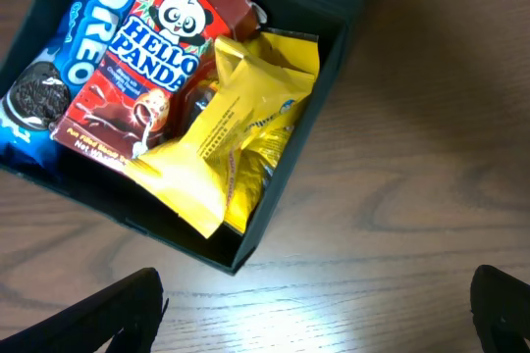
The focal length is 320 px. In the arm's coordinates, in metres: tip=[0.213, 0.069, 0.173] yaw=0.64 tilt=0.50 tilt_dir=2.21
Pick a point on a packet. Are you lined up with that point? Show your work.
Packet: pixel (184, 171)
Spot straight below the gripper: (311, 230)
Error right in the image ≈ -0.079 m
Error up in the image ≈ 0.044 m
Image right, in the arm's axes = (cos(yaw), sin(yaw)) = (cos(0.64), sin(0.64)) = (0.802, 0.597)
Image up, in the arm's axes = (-sin(yaw), cos(yaw)) = (-0.597, 0.802)
Move = error right × image right + error up × image up = -0.079 × (0.802, 0.597) + 0.044 × (-0.597, 0.802) = (-0.090, -0.012) m
New position = tip + move = (0.213, 0.069) + (-0.090, -0.012) = (0.123, 0.057) m
Length of the move = √((-0.090)² + (-0.012)²) = 0.091 m
Lined up (within 0.02 m)? 0.091 ≥ 0.02, so no
